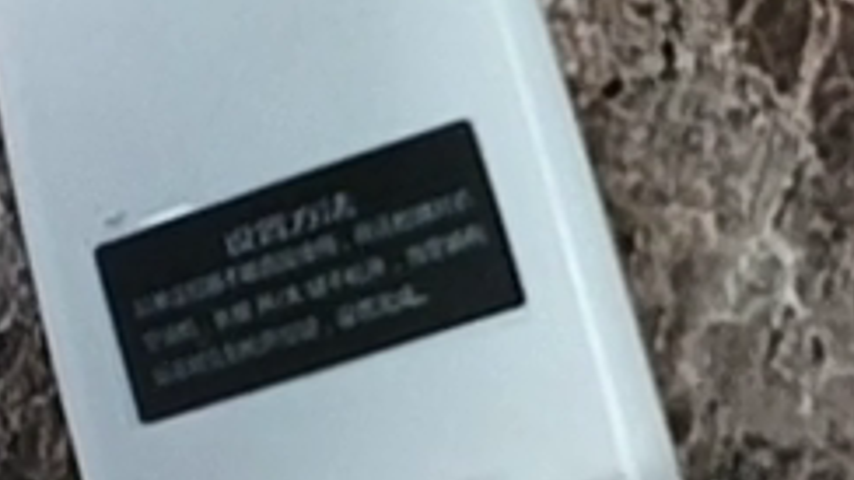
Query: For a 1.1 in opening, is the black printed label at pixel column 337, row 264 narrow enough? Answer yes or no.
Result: yes
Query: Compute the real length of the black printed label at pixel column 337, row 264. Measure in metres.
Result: 0.037 m
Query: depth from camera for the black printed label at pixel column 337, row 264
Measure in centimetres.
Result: 10.4 cm
